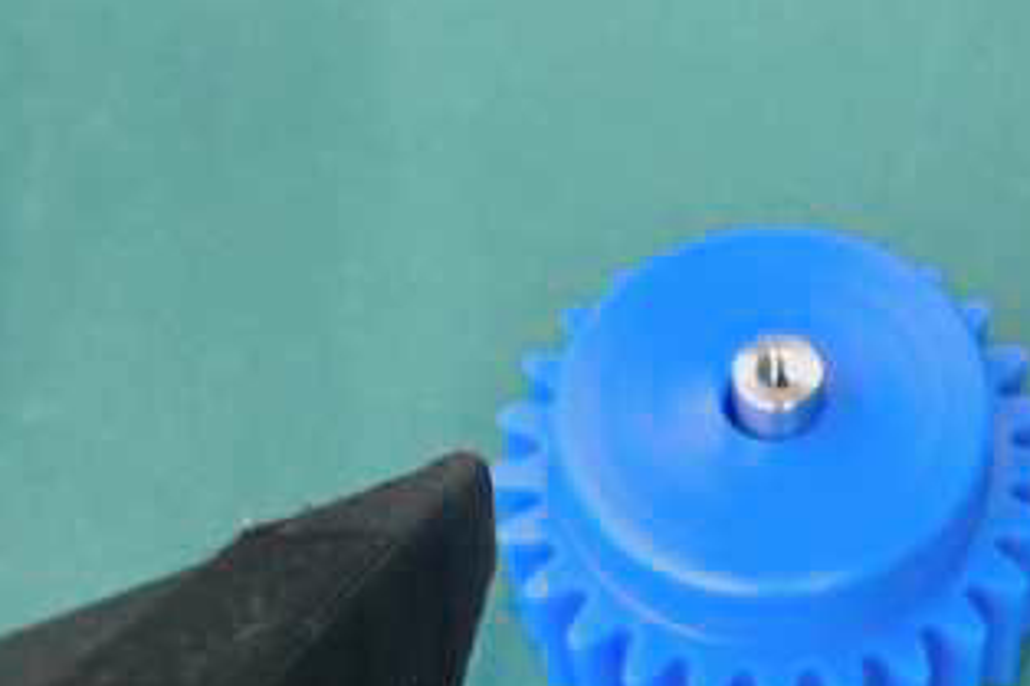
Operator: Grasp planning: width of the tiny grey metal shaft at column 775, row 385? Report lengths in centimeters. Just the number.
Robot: 1.3
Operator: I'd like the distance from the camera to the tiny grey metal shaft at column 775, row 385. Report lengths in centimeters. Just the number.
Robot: 28.1
